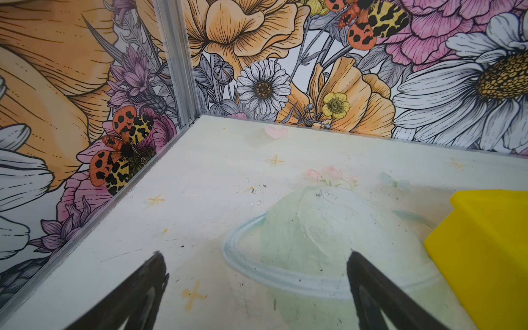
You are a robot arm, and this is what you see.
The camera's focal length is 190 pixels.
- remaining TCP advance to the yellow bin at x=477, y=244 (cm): 4.9
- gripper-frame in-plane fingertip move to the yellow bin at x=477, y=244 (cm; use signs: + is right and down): [19.2, 4.6]
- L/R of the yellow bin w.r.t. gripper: right
